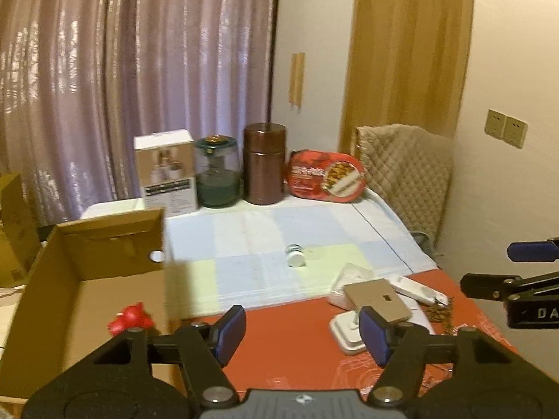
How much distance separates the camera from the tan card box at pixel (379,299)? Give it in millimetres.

Its depth is about 440 mm.

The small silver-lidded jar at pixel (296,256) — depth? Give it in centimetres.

53.5 cm or so.

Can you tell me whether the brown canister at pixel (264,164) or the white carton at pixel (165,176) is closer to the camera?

The white carton, it seems.

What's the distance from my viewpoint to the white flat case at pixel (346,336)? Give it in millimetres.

It's 386 mm away.

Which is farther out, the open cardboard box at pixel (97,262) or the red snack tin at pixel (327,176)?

The red snack tin is further away.

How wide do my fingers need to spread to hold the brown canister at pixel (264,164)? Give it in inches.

4.2 in

